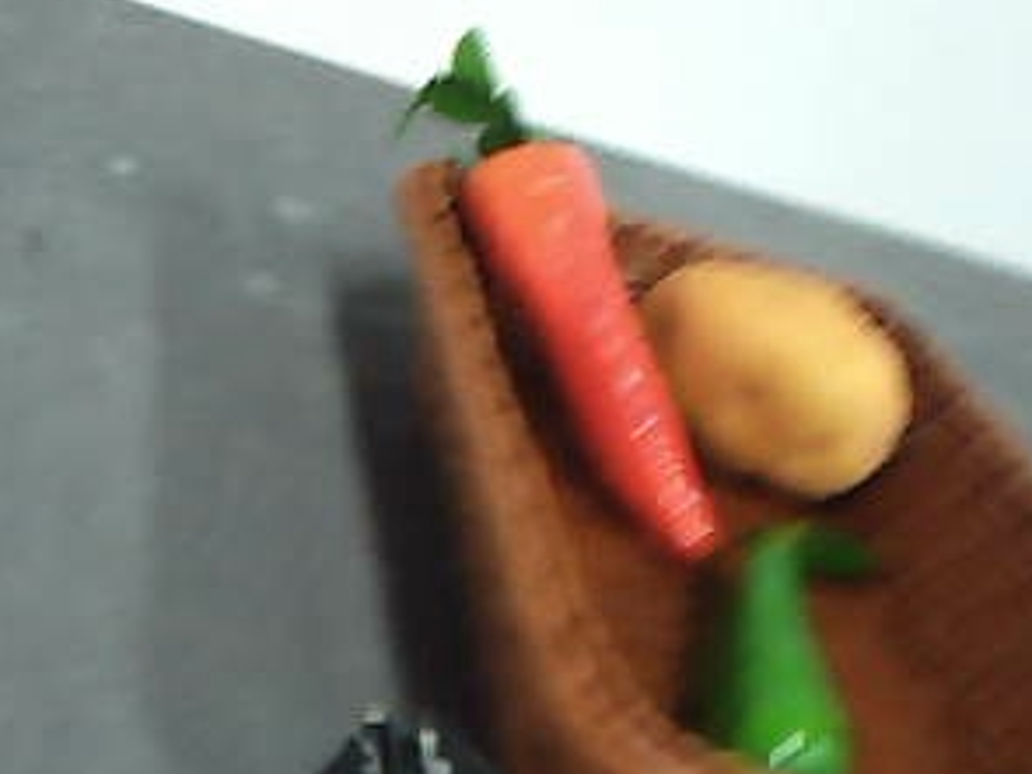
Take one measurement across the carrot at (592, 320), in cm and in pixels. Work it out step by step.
Real size ≈ 17.3 cm
Edges: (458, 51), (708, 552)
Apparent size = √((708 − 458)² + (552 − 51)²) = 560 px
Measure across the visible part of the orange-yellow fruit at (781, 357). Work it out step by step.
Real size ≈ 7.8 cm
Edges: (738, 259), (839, 490)
Apparent size = √((839 − 738)² + (490 − 259)²) = 252 px
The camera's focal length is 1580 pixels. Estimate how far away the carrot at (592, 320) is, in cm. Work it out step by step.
Distance = focal length × real size / apparent size = 1580 × 17.3 / 560 = 48.8 cm
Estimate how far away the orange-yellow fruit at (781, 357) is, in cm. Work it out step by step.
Distance = focal length × real size / apparent size = 1580 × 7.8 / 252 = 48.9 cm
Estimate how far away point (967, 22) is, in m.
0.819
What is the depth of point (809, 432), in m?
0.482
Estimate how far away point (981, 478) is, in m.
0.474
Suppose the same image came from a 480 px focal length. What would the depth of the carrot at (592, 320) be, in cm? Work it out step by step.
Distance = focal length × real size / apparent size = 480 × 17.3 / 560 = 14.8 cm
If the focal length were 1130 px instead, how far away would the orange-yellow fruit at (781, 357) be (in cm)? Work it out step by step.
Distance = focal length × real size / apparent size = 1130 × 7.8 / 252 = 35.0 cm
